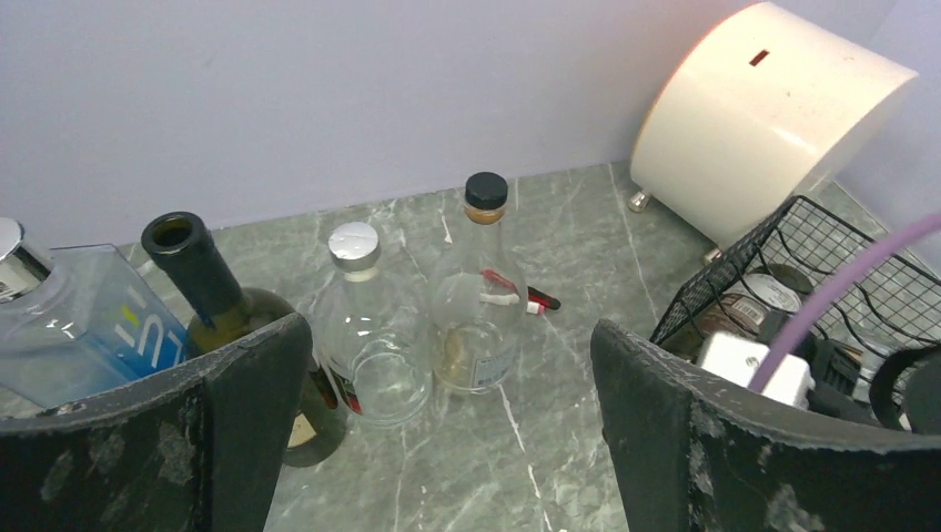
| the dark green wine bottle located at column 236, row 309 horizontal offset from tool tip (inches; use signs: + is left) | +5.3 |
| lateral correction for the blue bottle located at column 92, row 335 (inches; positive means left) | +7.0 |
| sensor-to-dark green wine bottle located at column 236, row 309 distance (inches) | 11.2 |
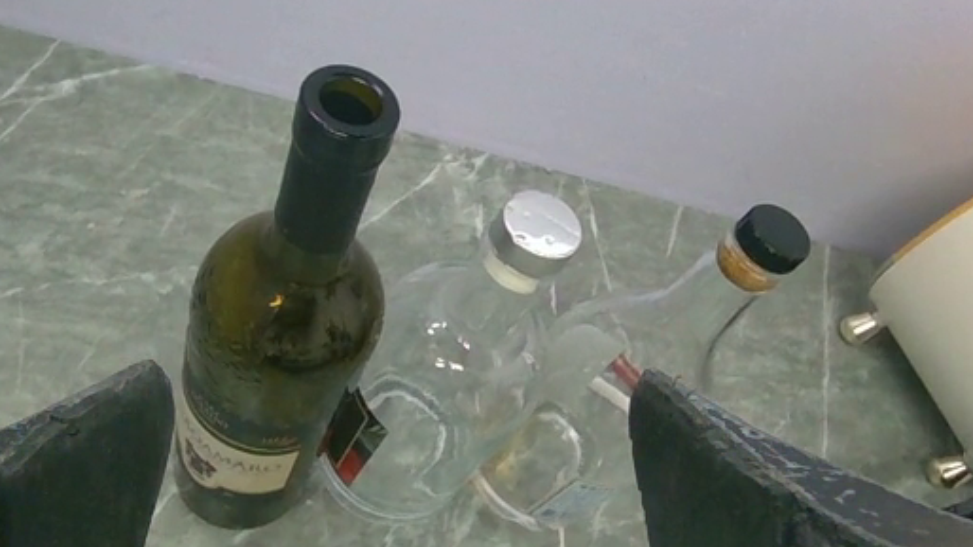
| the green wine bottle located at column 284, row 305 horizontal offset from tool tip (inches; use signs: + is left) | +1.8 |
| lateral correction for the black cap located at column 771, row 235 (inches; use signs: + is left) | -5.4 |
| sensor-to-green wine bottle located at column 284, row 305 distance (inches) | 11.4 |
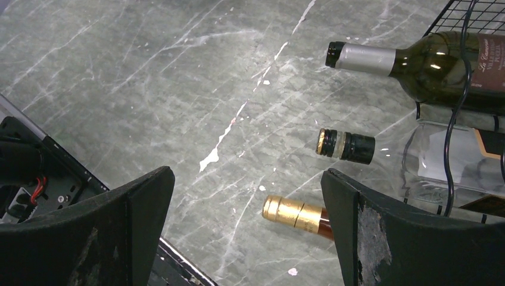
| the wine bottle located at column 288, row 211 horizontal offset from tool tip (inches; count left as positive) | -1.5 |
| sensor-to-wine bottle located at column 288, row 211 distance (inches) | 10.8 |
